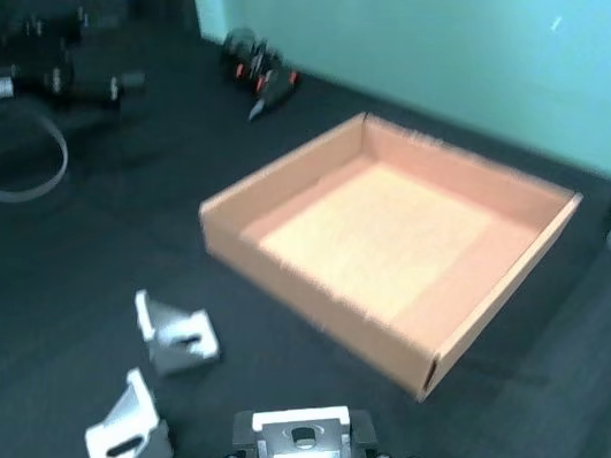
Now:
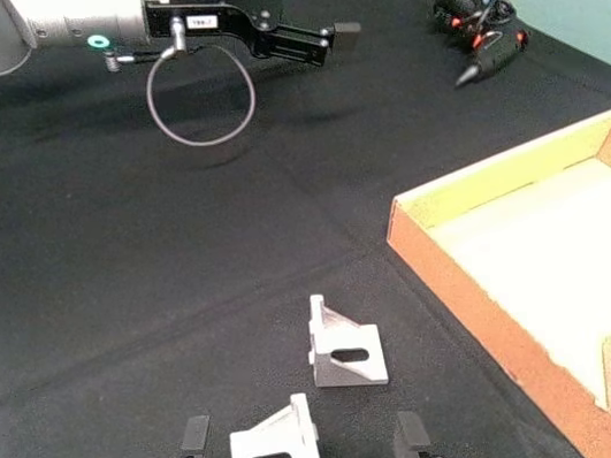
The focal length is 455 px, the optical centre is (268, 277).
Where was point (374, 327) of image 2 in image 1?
[203, 311]
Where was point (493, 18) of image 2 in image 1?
[268, 60]
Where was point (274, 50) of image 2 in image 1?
[72, 106]
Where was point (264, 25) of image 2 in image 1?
[57, 82]
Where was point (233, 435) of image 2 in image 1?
[88, 433]
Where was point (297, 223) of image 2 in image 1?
[126, 250]
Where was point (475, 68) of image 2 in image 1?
[261, 104]
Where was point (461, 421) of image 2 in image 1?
[285, 368]
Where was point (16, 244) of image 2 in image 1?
out of view
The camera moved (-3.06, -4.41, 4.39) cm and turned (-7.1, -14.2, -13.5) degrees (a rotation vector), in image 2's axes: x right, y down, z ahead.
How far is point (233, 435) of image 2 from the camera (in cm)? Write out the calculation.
In image 1: (88, 433)
Lens distortion: small
Without the rotation = (88, 433) rotated by (7.1, 14.2, 13.5) degrees = (190, 335)
Shift in y = 335 - 435 = -100 px
Pixels from centre = 335 - 277 = 58 px
Depth = (focal length * move down - pixels from centre * move ahead) / shift = (455 * (-4.41) - 58 * 4.39) / (-100) = (-2006.55 - 254.62) / (-100) = -2261.17 / (-100) = 22.6 cm
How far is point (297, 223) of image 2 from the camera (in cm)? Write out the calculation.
In image 1: (126, 250)
Lens distortion: small
Without the rotation = (126, 250) rotated by (7.1, 14.2, 13.5) degrees = (257, 176)
Shift in y = 176 - 223 = -47 px
Pixels from centre = 176 - 277 = -101 px
Depth = (focal length * move down - pixels from centre * move ahead) / shift = (455 * (-4.41) - (-101) * 4.39) / (-47) = (-2006.55 - (-443.39)) / (-47) = -1563.16 / (-47) = 33.3 cm
